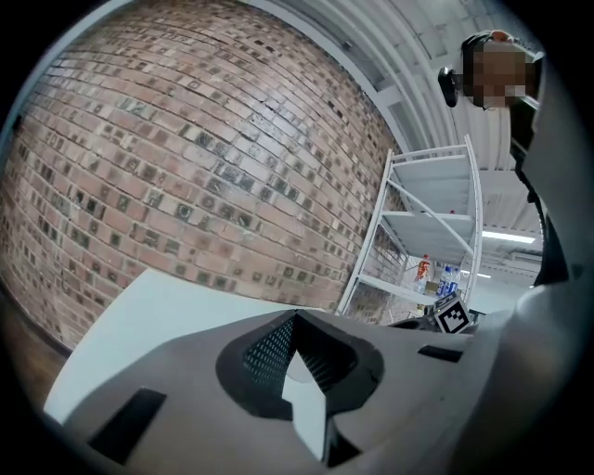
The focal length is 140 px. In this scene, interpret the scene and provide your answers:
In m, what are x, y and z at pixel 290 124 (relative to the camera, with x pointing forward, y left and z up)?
(0.515, 0.029, 0.481)

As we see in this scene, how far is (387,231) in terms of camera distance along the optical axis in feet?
3.211

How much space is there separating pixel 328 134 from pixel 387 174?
0.538 meters

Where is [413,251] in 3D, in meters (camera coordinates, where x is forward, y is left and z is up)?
(1.179, -1.187, -0.169)

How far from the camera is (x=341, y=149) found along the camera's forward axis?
68.1 centimetres

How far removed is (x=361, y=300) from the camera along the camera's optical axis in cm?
96.6

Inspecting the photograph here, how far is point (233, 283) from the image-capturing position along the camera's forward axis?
0.477 metres

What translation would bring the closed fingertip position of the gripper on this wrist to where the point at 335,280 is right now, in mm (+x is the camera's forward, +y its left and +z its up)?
(655, -214, -207)

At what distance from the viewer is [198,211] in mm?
394

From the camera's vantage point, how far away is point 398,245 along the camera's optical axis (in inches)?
45.05

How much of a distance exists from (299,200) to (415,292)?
69.9cm

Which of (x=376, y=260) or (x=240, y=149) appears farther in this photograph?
(x=376, y=260)

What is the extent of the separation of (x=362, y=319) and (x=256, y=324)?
1.323m

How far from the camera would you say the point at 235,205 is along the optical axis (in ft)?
1.491

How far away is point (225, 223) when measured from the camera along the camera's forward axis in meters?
0.444

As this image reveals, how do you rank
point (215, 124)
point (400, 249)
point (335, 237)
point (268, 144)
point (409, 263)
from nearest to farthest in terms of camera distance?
point (215, 124) → point (268, 144) → point (335, 237) → point (400, 249) → point (409, 263)

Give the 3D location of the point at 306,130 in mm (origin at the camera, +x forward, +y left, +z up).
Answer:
(559, -47, 488)

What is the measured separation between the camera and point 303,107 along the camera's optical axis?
53.5 centimetres

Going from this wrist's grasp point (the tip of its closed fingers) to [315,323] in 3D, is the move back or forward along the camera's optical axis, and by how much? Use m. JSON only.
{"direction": "back", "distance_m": 0.029}

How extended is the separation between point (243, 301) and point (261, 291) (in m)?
0.093

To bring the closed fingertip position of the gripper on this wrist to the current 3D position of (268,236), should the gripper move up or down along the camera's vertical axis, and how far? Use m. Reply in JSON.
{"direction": "up", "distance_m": 0.051}

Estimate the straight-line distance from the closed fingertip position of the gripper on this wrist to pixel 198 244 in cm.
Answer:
44.4

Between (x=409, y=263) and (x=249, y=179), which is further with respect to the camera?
(x=409, y=263)

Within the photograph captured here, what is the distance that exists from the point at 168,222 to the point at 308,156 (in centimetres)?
60.1

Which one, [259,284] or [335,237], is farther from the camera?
[335,237]

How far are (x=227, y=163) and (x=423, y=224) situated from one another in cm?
105.4

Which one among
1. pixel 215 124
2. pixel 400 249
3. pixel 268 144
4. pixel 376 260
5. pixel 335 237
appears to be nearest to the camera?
pixel 215 124
